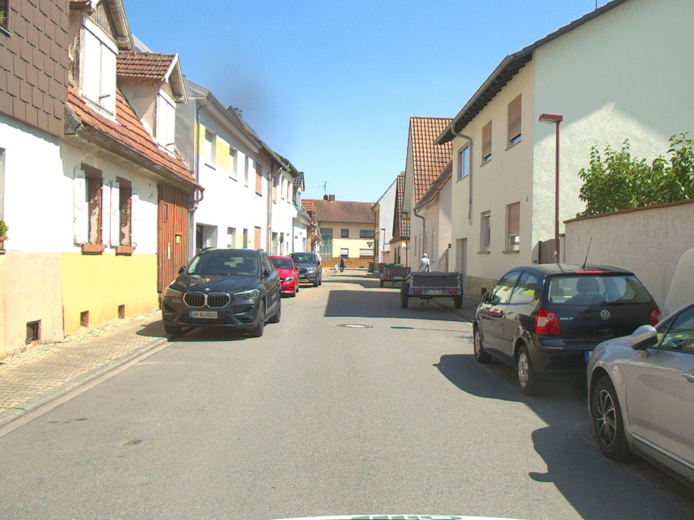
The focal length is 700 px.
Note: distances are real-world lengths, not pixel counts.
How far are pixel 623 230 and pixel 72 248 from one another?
9.44 meters

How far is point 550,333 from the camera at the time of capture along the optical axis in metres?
7.71

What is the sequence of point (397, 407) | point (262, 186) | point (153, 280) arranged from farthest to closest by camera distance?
point (262, 186), point (153, 280), point (397, 407)

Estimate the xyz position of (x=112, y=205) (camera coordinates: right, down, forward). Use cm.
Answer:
(-463, -103, 1399)

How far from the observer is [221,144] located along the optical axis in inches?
975

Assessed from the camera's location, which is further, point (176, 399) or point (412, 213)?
point (412, 213)

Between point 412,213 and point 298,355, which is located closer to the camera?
point 298,355

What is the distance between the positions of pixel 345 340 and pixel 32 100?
243 inches

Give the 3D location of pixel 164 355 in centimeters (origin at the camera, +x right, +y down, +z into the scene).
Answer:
(-284, 141, 1097)

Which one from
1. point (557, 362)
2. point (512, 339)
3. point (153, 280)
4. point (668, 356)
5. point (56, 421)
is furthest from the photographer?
point (153, 280)

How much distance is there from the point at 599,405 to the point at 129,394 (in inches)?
197

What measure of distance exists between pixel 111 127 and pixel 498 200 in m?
11.7

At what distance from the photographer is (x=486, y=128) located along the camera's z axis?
23.3m

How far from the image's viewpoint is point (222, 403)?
7389 millimetres

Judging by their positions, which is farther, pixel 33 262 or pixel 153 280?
pixel 153 280

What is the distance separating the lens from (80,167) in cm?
1232

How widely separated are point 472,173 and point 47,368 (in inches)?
732

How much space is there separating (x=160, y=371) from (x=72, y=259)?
11.8 feet

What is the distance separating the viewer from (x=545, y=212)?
1721 cm

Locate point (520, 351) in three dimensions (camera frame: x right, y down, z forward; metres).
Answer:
(2.08, 1.05, 8.35)

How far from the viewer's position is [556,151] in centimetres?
1724

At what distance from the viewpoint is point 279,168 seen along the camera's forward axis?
40.3 m

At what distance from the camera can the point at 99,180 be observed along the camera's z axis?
13358 mm
